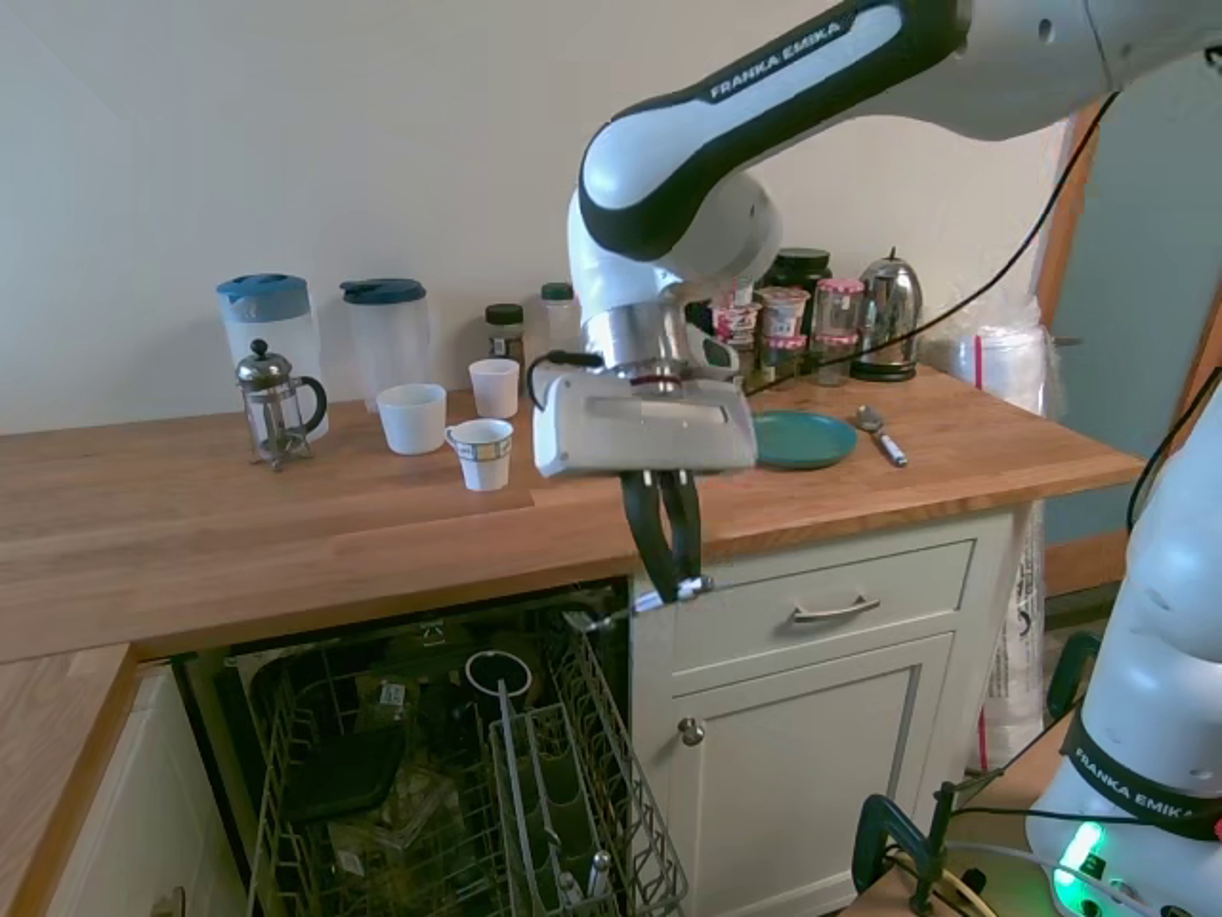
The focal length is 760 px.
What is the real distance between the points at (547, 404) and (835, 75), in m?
0.280
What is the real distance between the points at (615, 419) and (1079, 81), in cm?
35.4
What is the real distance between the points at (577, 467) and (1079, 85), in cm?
38.8
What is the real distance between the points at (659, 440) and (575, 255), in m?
0.171
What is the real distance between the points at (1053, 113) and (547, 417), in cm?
37.5
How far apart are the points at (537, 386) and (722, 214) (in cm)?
17.9
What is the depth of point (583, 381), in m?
0.570
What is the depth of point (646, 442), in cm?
58.6
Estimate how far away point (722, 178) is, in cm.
48.4
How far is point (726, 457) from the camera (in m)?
0.627
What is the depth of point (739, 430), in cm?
64.2
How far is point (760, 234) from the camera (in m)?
0.563
